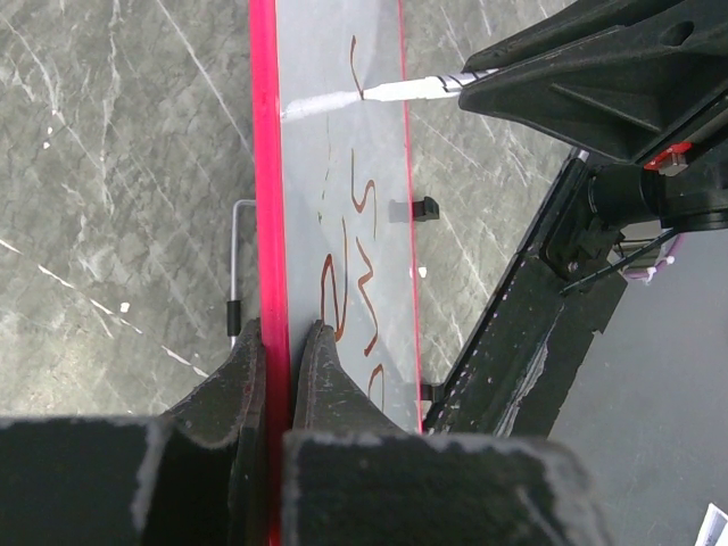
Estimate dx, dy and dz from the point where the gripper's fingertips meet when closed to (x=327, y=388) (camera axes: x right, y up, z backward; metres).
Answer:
(0.014, -0.003, 0.056)

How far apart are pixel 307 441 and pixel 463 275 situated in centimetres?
43.1

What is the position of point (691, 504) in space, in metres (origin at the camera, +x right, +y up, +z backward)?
(0.356, -0.254, -0.570)

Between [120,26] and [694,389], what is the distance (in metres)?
0.671

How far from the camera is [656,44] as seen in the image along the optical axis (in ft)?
0.590

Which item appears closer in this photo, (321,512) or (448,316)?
(321,512)

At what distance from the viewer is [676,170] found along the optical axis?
0.223m

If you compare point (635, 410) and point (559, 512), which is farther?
point (635, 410)

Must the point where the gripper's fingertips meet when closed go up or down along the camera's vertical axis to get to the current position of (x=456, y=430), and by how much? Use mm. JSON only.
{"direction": "down", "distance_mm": 120}

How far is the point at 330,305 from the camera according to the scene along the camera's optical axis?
0.159 m

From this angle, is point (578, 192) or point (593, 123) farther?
point (578, 192)

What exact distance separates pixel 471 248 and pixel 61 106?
34.8 cm

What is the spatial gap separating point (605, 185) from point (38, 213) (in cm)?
49.1

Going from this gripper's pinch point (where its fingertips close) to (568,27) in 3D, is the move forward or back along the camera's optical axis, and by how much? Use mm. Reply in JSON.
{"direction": "forward", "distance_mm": 57}

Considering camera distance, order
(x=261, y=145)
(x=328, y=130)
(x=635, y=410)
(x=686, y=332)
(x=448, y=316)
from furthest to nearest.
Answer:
(x=686, y=332)
(x=635, y=410)
(x=448, y=316)
(x=328, y=130)
(x=261, y=145)

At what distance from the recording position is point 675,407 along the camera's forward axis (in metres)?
0.567

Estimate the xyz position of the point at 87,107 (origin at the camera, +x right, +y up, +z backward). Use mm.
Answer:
(-192, 115, -322)

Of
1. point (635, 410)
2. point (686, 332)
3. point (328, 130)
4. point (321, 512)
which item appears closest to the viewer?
point (321, 512)

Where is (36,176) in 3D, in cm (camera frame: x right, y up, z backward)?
(-21.8, 6.4, -30.6)

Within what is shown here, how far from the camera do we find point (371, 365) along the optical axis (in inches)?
8.58

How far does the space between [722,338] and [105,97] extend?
0.692 m

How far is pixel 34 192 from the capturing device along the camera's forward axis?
0.305m

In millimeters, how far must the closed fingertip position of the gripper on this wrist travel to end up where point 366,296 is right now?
74

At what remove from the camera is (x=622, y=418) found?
1.742 feet

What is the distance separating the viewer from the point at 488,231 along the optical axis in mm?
470

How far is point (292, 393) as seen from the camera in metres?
0.090

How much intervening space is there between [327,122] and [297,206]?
0.152 feet
